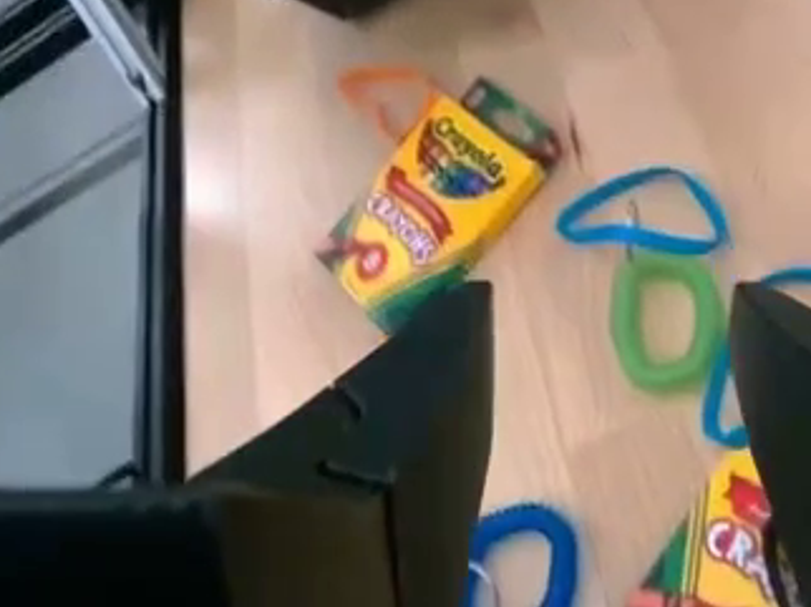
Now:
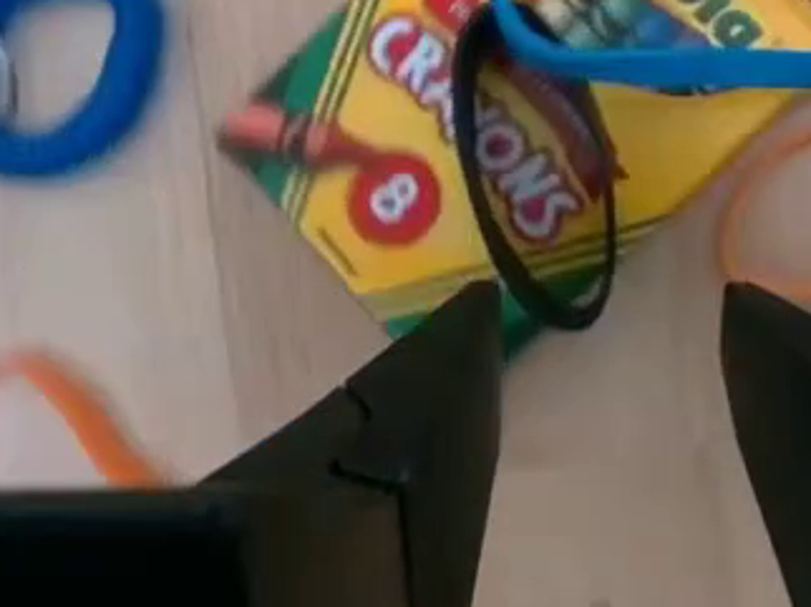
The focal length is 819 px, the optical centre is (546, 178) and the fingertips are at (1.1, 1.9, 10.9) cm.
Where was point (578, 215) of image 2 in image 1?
out of view
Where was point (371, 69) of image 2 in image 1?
[710, 557]
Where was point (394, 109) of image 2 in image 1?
[730, 581]
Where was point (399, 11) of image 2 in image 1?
[719, 517]
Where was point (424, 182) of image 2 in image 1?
out of view
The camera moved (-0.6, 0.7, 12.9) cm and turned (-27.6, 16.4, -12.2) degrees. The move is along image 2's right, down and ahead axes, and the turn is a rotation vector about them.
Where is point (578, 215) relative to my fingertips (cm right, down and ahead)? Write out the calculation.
In image 1: out of view, so can't triangulate
Depth by eye ≈ 14.9 cm
Right of the camera = (x - centre x) * depth / focal length = (578 - 546) * 14.9 / 819 = 0.6 cm
Down from the camera = (y - centre y) * depth / focal length = (215 - 178) * 14.9 / 819 = 0.7 cm
Offset = (right, down, depth) - fingertips = (0.6, 0.7, 14.9) - (1.1, 1.9, 10.9) = (-0.5, -1.2, 4.0) cm
Between the fingers? no
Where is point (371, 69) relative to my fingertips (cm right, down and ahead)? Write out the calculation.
In image 1: (710, 557)
Lens distortion: small
Without the rotation = (710, 557) rotated by (27.6, -16.4, 12.2) degrees = (431, 137)
Shift in y = 137 - 69 = 68 px
Pixels from centre = 137 - 178 = -41 px
Depth = (focal length * move down - pixels from centre * move ahead) / shift = (819 * 0.7 - (-41) * 12.9) / 68 = (573.3 - (-528.9)) / 68 = 1102.2 / 68 = 16.2 cm
Right of the camera = (x - centre x) * depth / focal length = (371 - 546) * 16.2 / 819 = -3.5 cm
Down from the camera = (y - centre y) * depth / focal length = (69 - 178) * 16.2 / 819 = -2.2 cm
Offset = (right, down, depth) - fingertips = (-3.5, -2.2, 16.2) - (1.1, 1.9, 10.9) = (-4.6, -4.1, 5.3) cm
Between the fingers? no
